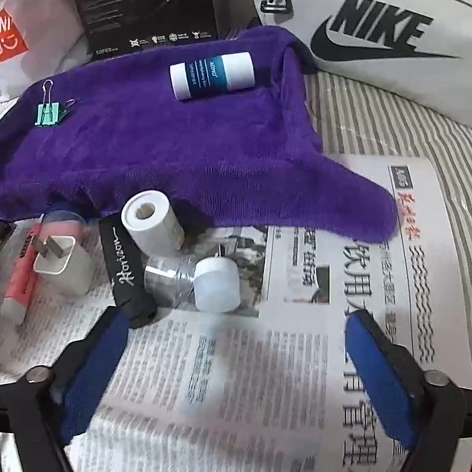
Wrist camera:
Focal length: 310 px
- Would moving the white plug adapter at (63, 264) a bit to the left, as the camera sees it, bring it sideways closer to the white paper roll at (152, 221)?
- No.
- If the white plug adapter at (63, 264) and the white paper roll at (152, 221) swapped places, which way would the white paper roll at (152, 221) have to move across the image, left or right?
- Left.
